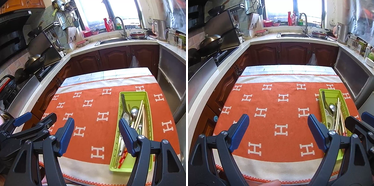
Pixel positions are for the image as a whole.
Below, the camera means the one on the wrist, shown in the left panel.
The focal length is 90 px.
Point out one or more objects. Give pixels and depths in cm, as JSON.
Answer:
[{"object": "green tray", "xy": [149, 114], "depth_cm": 25.6}]

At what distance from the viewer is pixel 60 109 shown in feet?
1.513

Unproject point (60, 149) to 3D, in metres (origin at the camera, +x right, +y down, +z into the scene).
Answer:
(-0.031, 0.052, 0.065)

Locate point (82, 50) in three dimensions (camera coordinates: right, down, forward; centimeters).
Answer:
(-12.7, -51.8, 97.4)

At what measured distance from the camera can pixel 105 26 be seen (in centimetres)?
112.9

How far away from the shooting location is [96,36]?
126.4cm

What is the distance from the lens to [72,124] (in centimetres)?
11.1

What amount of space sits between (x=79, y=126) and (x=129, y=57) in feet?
3.079

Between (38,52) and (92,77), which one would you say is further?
(38,52)

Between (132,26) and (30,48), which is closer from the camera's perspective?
(30,48)

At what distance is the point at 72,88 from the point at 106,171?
20.08 inches

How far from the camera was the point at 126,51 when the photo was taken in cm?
87.4

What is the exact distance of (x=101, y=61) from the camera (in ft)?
3.326

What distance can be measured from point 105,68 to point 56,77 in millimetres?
608

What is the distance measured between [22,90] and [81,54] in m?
0.778

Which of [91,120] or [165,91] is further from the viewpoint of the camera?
[165,91]

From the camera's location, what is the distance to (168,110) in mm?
259

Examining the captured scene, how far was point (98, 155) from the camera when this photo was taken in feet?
0.775
